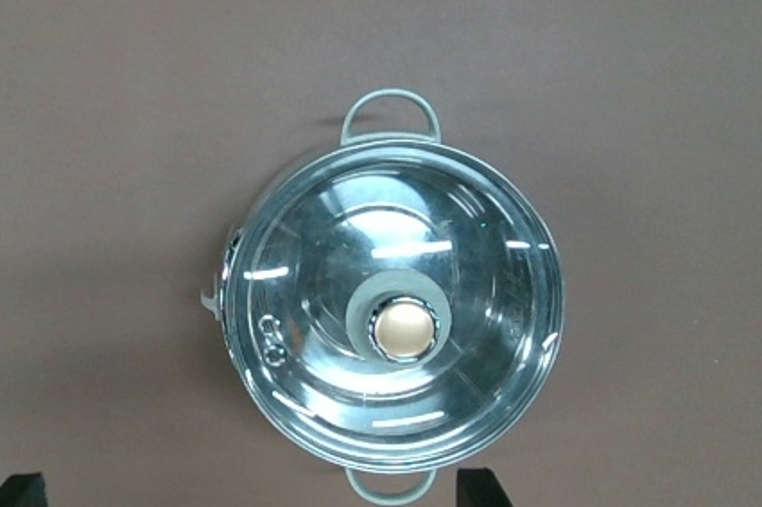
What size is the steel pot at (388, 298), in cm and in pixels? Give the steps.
Actual size ≈ 25.2 cm
Edges: (272, 184), (512, 423)
Size in pixels = √((512 - 272)² + (423 - 184)²) = 339 px
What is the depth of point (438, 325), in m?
0.45
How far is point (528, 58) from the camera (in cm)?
59.6
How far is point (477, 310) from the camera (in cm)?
55.1
